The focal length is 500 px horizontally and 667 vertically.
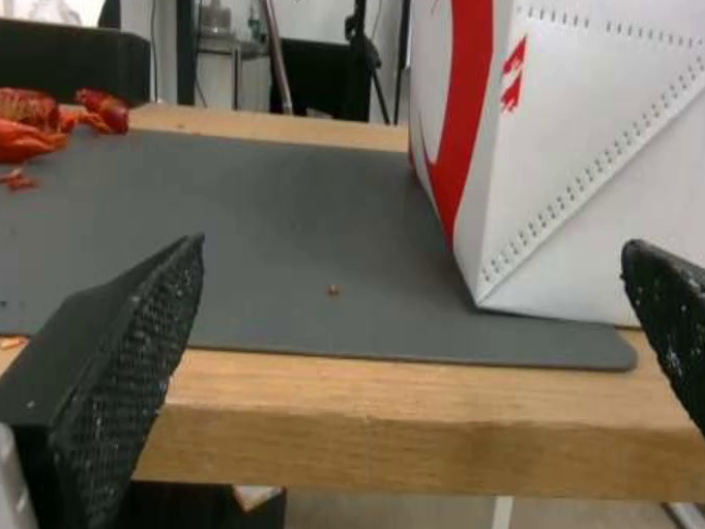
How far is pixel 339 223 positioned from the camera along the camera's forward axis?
276 mm

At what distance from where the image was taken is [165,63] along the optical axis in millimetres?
1273

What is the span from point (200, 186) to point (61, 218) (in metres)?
0.091

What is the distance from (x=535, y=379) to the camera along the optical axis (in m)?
0.150

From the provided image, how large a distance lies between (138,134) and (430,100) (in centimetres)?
33.6

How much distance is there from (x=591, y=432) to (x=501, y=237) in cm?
6.3

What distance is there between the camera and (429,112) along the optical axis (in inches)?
10.35

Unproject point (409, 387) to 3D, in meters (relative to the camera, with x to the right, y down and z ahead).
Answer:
(0.016, 0.026, 0.142)

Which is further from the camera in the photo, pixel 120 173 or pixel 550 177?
pixel 120 173

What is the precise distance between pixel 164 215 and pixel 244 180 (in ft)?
0.310

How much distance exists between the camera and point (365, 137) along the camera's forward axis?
0.616m

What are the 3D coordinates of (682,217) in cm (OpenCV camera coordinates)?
(12.3, -1.3, 18.2)

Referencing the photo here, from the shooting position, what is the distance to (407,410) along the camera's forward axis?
0.134 meters

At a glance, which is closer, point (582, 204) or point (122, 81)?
point (582, 204)

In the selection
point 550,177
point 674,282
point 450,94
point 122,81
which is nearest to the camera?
point 674,282

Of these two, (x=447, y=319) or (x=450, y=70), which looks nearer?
(x=447, y=319)

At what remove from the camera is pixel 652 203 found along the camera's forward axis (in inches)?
7.10

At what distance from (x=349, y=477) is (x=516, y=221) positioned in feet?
0.303

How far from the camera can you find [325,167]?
425 millimetres

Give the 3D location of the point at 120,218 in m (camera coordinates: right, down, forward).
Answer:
(-0.119, -0.018, 0.258)

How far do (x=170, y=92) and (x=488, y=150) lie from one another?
4.216 ft

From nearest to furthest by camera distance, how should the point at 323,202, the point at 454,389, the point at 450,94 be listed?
the point at 454,389, the point at 450,94, the point at 323,202

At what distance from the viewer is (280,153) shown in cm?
46.0
